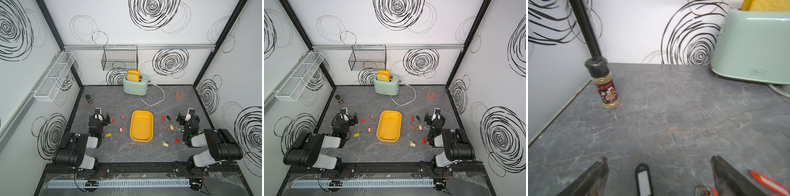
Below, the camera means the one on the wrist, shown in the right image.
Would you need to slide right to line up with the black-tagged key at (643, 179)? No.
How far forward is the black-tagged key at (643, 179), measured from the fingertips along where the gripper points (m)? Roughly 0.032 m ahead of the tips.
